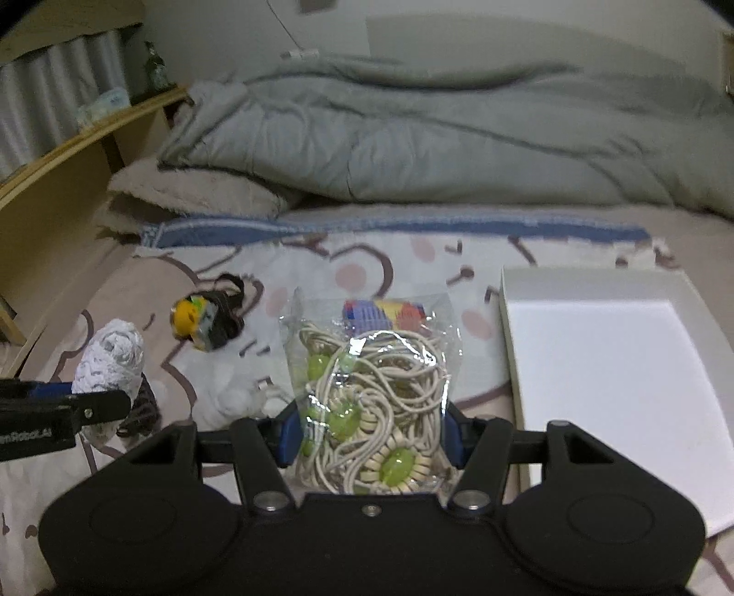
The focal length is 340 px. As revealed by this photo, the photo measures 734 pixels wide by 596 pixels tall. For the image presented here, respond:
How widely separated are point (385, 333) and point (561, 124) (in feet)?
2.18

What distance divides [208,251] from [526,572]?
61.5 cm

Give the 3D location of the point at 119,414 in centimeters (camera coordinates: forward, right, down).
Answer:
(15.1, -14.7, 5.7)

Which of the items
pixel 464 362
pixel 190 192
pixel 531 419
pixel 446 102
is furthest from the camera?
pixel 446 102

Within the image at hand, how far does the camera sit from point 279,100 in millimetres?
637

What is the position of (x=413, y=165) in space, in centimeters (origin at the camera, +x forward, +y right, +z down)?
(58.2, 7.1, -27.8)

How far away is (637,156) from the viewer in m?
0.49

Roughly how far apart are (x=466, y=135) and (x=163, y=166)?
2.031 feet

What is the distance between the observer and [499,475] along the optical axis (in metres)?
0.06

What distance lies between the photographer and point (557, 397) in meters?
0.29

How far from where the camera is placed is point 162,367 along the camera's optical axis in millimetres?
386

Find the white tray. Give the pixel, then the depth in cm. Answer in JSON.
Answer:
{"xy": [610, 367], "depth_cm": 29.7}

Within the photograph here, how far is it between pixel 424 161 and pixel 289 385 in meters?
0.46

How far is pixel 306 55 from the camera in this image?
74.7 centimetres

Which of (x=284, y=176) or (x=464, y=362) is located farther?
(x=284, y=176)

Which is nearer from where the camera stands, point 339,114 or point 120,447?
point 120,447

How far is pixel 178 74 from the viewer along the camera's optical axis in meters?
0.92

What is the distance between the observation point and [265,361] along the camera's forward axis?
379 mm
